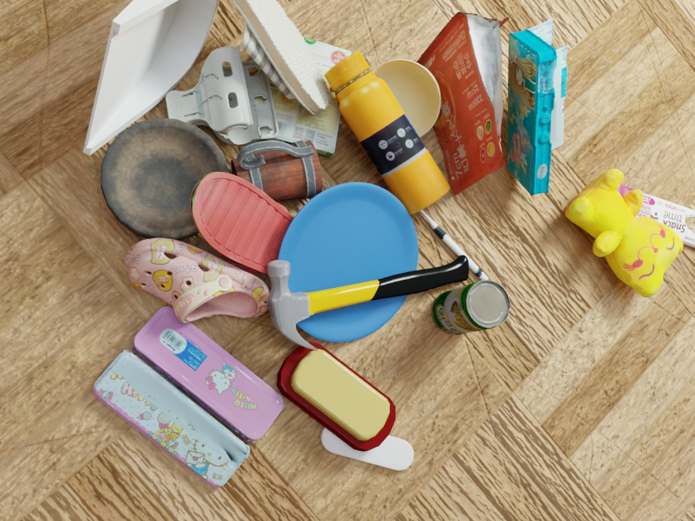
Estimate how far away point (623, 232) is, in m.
1.04
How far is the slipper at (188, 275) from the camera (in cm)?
88.8
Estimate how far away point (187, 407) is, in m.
0.88
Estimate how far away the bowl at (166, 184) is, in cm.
91.9
